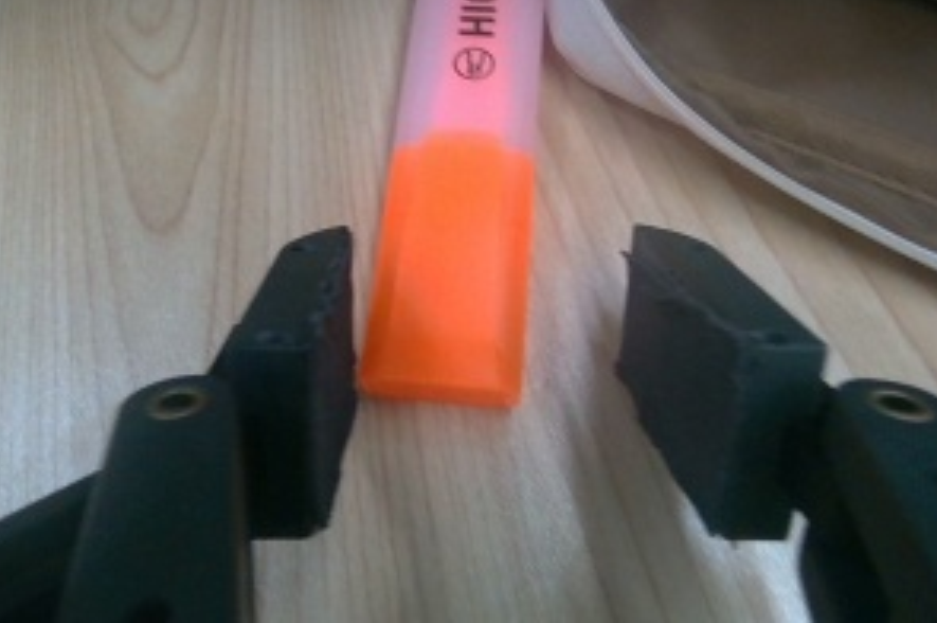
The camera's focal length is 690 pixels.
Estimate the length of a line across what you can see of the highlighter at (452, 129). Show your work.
Physical span ≈ 2.5 cm
Endpoints: (397, 125), (533, 135)
Span in pixels = √((533 - 397)² + (135 - 125)²) = 136 px
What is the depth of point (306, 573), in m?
0.10
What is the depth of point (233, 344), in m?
0.07
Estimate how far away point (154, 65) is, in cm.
14.5
